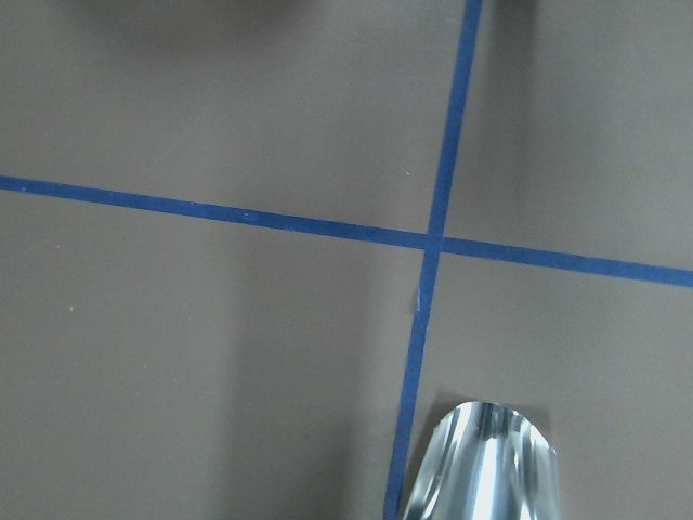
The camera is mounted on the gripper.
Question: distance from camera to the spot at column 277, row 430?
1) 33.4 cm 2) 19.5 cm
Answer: 1

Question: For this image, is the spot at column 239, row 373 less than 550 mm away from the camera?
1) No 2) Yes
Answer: 2

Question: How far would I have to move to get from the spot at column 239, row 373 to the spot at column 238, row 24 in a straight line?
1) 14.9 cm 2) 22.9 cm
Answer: 2

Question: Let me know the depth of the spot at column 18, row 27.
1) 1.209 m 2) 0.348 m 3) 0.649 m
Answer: 2

